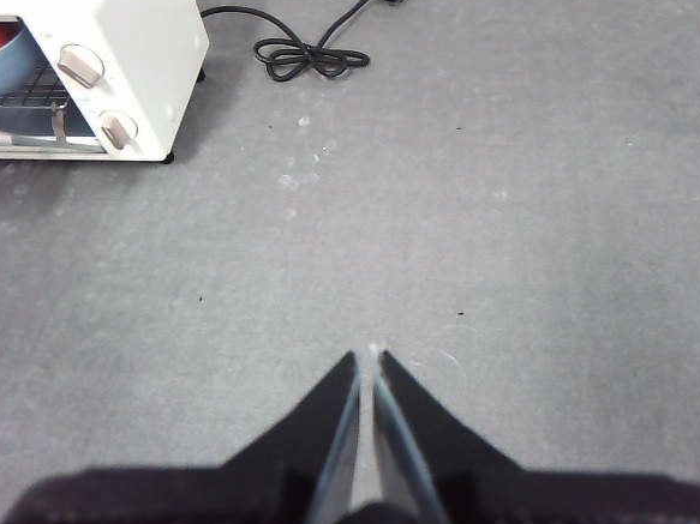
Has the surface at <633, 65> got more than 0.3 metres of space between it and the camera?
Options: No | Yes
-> Yes
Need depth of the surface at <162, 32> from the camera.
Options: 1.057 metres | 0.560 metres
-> 0.560 metres
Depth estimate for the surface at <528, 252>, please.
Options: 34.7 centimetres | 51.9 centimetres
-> 51.9 centimetres
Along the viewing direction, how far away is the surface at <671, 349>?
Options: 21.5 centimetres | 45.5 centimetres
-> 45.5 centimetres
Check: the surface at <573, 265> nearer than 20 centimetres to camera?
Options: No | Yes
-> No
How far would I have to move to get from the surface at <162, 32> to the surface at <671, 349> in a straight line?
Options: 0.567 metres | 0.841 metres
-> 0.567 metres
